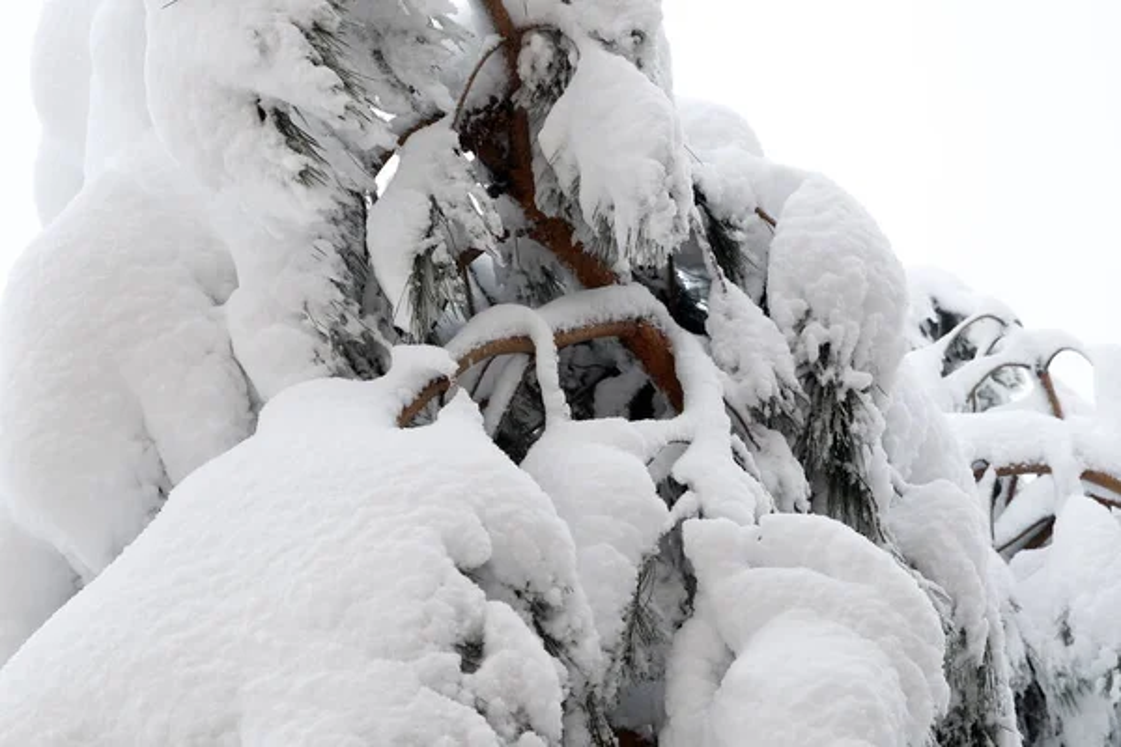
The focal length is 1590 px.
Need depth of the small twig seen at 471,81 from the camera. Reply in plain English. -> Relative to the camera, the small twig seen at 471,81 sits at a depth of 2.40 metres.
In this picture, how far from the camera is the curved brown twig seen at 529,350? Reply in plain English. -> The distance between the lens and the curved brown twig seen at 529,350 is 2.38 metres.
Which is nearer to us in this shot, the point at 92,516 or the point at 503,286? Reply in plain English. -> The point at 92,516 and the point at 503,286 differ in depth, and the closer of them is the point at 92,516.
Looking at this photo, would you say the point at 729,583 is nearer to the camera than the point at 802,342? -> yes
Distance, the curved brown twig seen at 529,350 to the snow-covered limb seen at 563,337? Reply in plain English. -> The distance of the curved brown twig seen at 529,350 from the snow-covered limb seen at 563,337 is about 0.06 metres.
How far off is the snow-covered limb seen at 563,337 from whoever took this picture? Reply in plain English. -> From where the picture was taken, the snow-covered limb seen at 563,337 is about 2.40 metres away.
